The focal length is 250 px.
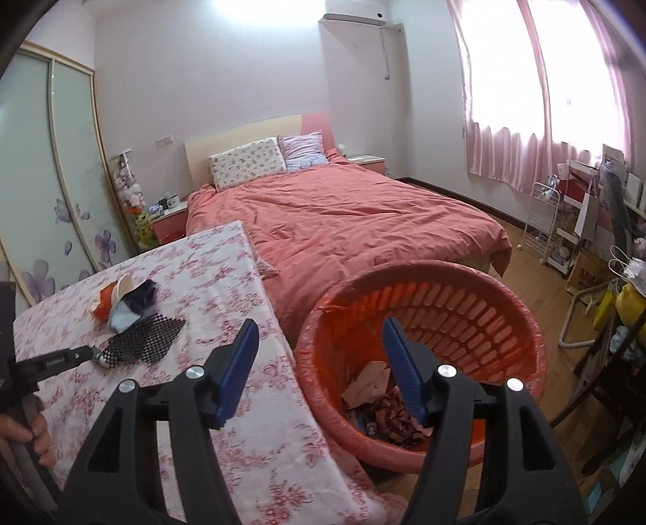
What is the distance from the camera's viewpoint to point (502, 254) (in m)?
0.987

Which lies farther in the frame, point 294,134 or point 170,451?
point 294,134

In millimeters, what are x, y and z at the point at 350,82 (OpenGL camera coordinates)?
(321, 2042, -2241)

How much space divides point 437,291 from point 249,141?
230.1cm

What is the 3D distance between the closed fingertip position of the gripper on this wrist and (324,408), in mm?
99

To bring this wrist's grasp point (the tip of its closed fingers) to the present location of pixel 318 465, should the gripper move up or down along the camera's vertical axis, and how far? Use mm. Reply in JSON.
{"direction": "down", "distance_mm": 106}

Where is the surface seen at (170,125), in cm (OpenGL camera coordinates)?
(-145.1, 132.9, -179.1)

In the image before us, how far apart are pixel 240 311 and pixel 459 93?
281.4 cm

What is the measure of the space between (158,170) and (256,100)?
1.195 meters

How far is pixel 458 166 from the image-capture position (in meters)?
2.270

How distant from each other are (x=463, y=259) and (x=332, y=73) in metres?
2.456

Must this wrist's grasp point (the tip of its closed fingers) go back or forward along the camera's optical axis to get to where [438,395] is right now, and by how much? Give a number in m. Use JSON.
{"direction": "back", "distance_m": 0.062}

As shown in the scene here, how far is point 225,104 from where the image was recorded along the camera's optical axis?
6.302 ft

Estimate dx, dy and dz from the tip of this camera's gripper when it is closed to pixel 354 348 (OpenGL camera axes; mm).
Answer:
(48, -89, -223)

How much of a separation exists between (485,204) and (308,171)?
5.971 ft

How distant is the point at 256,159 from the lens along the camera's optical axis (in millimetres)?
2055

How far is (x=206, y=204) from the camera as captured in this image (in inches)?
66.70

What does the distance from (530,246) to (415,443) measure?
2006 millimetres

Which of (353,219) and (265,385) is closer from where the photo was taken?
(265,385)

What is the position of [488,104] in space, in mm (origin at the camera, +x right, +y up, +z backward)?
(1558, 1488, -1564)

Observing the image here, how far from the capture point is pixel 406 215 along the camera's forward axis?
1.041 meters

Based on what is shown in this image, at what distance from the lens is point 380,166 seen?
8.028ft

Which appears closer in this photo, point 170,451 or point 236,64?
point 170,451

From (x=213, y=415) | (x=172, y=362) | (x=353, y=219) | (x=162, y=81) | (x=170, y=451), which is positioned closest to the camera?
(x=213, y=415)

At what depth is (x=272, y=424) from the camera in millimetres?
165

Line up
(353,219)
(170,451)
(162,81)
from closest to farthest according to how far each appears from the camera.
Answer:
(170,451) < (353,219) < (162,81)

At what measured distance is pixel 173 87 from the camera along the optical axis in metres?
1.614
